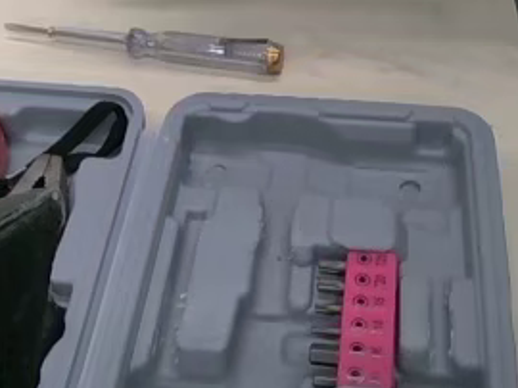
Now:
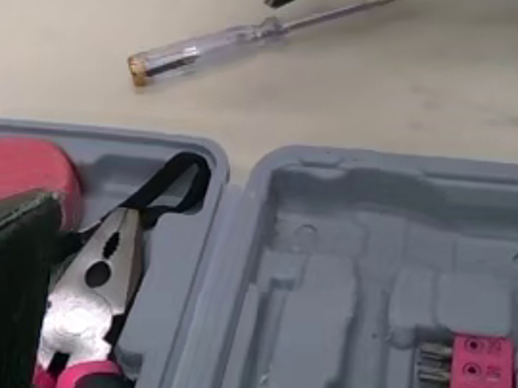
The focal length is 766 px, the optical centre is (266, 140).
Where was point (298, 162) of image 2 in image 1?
[207, 107]
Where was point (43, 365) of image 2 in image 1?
out of view
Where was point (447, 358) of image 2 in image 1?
[342, 271]
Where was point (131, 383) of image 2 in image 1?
[62, 309]
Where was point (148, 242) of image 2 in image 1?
[72, 185]
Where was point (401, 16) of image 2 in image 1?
out of view
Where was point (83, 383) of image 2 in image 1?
hidden
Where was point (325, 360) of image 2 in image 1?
[236, 278]
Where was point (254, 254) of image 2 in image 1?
[170, 191]
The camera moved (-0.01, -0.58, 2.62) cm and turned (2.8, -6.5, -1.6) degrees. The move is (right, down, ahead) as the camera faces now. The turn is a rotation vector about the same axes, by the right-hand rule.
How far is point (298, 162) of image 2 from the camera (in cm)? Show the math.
In image 1: (207, 107)
Lens distortion: small
Without the rotation = (207, 107) rotated by (-2.8, 6.5, 1.6) degrees = (294, 144)
Shift in y = 144 - 162 = -18 px
Pixels from centre = 144 - 140 = 4 px
Depth = (focal length * move down - pixels from centre * move ahead) / shift = (766 * (-0.58) - 4 * 2.62) / (-18) = (-444.28 - 10.48) / (-18) = -454.76 / (-18) = 25.3 cm
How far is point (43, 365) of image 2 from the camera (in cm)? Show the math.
In image 1: out of view, so can't triangulate
Depth ≈ 22.2 cm
